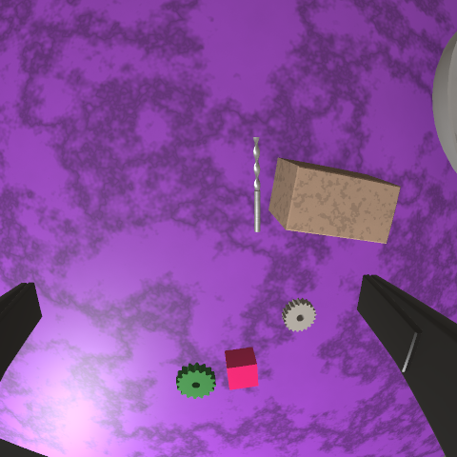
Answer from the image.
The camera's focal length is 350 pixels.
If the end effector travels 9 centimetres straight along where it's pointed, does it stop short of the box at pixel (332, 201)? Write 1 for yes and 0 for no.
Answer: 1
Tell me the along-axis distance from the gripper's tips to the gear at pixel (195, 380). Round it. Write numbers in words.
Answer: fifteen centimetres
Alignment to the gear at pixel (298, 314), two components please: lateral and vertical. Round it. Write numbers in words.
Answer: right nine centimetres, down ten centimetres
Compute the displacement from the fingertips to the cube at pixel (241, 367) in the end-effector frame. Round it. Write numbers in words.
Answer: right four centimetres, down fourteen centimetres, forward fourteen centimetres
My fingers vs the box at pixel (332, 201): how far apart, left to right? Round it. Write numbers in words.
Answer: right nine centimetres
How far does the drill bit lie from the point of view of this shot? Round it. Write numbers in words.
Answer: twenty-six centimetres
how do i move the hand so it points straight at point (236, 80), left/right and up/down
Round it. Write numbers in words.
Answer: right three centimetres, up eight centimetres
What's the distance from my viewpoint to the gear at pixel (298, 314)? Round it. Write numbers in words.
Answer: twenty-eight centimetres
